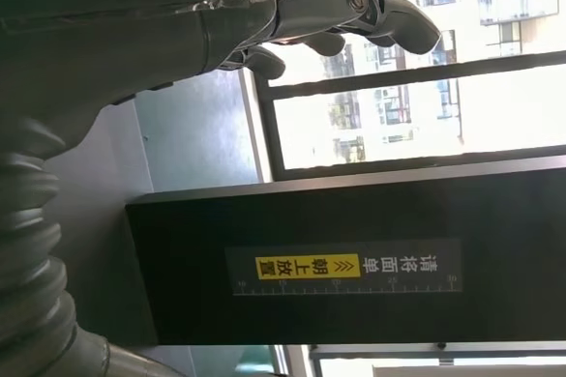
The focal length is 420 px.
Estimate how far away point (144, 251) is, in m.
0.396
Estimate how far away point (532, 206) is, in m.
0.328
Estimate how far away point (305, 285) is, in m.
0.371
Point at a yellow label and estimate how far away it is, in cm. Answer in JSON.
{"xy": [303, 267], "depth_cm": 36.8}
